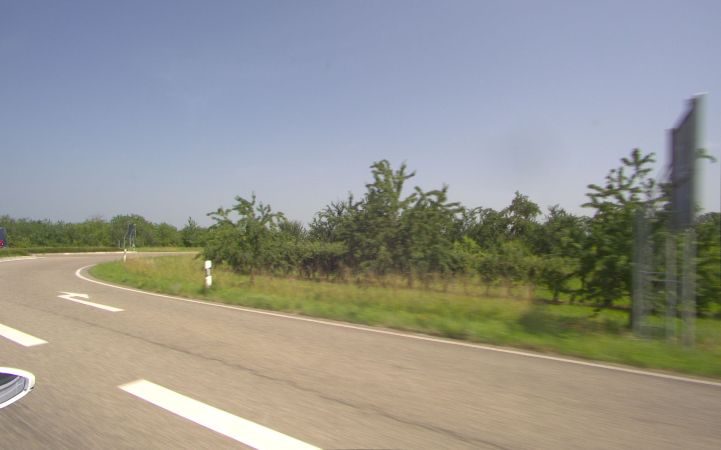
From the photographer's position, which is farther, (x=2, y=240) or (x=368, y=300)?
(x=2, y=240)

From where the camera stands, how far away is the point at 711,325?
16.7 metres

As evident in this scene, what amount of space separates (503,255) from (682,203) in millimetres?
16003

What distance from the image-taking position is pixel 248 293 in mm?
10610

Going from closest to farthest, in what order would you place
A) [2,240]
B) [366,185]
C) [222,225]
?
[366,185] → [222,225] → [2,240]

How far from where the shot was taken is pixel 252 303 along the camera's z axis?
9067mm

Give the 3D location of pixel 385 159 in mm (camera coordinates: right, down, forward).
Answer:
(1096, -3148, 16765)

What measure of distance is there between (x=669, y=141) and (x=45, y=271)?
23.7 meters

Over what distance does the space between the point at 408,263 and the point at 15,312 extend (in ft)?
40.3

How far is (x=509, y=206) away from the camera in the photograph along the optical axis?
43.2 m

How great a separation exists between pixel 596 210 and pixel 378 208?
841cm

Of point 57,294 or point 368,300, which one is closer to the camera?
point 368,300

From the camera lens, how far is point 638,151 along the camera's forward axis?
13175mm

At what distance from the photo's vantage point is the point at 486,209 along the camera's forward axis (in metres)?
33.0

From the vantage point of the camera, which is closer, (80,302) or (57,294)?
(80,302)

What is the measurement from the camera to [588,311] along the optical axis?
1877 centimetres

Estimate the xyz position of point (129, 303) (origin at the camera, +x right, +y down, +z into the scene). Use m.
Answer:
(-5.75, 1.72, 9.15)

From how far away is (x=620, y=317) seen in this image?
17835 millimetres

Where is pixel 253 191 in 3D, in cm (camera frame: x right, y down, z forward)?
(-649, -237, 2221)

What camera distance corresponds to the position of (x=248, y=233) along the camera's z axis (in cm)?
2177

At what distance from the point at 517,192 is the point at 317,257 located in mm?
28077

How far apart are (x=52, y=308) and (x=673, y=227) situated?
1305 cm

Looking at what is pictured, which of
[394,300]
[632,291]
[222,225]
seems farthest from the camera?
[222,225]
